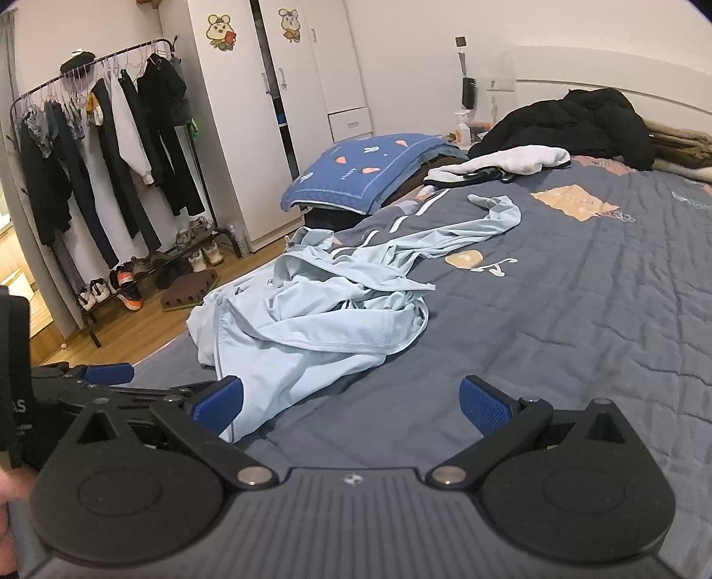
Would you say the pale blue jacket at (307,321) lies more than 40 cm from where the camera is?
no
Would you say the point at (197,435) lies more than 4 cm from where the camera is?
yes
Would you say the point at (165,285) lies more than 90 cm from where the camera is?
yes
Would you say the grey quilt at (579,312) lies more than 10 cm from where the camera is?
yes
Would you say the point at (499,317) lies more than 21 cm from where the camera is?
yes
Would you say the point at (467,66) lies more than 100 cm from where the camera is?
yes
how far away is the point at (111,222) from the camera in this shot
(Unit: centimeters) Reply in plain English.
Somewhere near 150.0 cm.
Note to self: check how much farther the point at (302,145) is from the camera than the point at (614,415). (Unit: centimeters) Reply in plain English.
176.8 cm behind.
